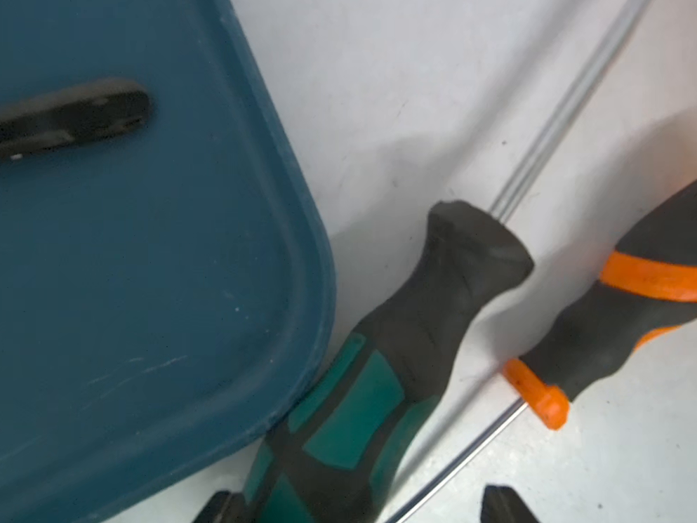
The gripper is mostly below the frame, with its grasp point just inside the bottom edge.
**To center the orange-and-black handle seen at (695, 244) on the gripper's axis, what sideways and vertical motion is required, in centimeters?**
right by 8.1cm, then up by 3.6cm

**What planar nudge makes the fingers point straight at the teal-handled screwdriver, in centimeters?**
left by 0.4cm, then up by 1.0cm

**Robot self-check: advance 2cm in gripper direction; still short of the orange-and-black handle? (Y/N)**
Y

